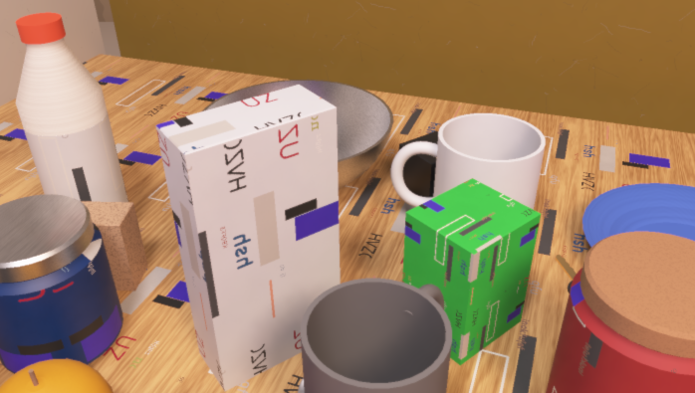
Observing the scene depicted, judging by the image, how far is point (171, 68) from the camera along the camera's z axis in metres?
0.855

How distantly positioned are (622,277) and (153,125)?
544mm

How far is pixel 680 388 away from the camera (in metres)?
0.296

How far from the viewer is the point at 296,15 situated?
83.8 cm

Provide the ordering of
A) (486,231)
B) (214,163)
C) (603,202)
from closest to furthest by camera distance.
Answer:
(214,163)
(486,231)
(603,202)

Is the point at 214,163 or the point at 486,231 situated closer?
the point at 214,163

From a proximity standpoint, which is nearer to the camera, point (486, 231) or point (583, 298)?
point (583, 298)

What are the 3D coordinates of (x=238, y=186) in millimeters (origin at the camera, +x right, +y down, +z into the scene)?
(-58, -5, 331)

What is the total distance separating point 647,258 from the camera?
329 mm

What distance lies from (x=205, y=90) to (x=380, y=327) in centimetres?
52.7

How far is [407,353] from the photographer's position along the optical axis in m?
0.353

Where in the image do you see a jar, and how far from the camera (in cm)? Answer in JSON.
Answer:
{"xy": [651, 333], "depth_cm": 29.0}

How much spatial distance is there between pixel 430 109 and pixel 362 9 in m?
0.172

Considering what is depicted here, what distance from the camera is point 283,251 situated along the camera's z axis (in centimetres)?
37.2

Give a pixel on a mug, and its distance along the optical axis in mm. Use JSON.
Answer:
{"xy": [375, 350], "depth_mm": 361}

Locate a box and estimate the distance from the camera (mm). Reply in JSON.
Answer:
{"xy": [472, 261], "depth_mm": 367}

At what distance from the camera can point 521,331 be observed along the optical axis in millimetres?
441

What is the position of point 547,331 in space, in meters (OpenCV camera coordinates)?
(0.137, 0.093, 0.441)

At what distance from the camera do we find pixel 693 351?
288 millimetres

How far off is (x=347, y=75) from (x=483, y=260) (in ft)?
1.743
